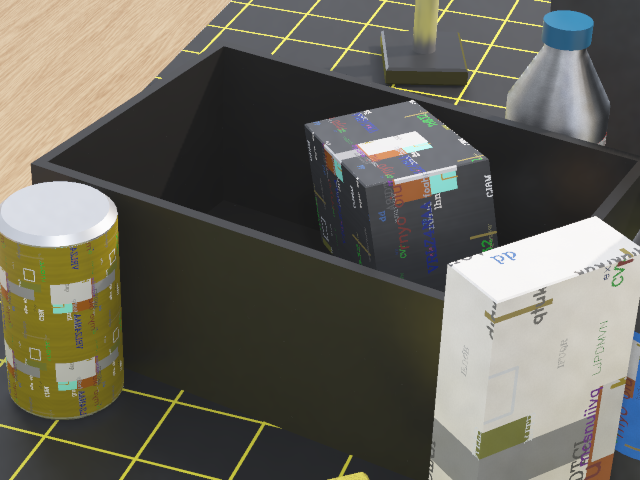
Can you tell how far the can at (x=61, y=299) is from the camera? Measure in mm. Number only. 857
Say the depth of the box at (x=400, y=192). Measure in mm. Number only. 854
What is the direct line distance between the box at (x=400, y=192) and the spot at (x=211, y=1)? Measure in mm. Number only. 2735
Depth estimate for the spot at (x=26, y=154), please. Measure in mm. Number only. 2912
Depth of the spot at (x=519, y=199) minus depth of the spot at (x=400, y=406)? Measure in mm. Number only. 138
